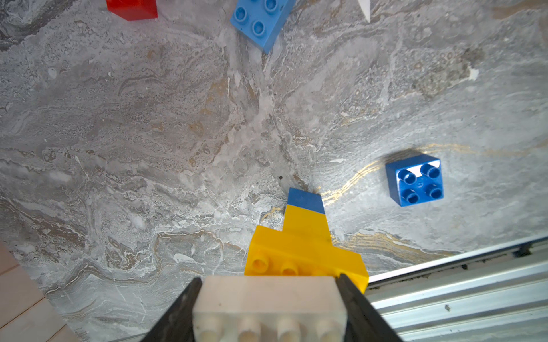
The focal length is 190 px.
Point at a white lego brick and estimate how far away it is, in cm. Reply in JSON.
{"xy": [246, 309], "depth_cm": 6.8}
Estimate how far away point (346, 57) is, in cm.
15.5
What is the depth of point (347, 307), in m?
0.074
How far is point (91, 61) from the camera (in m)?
0.191
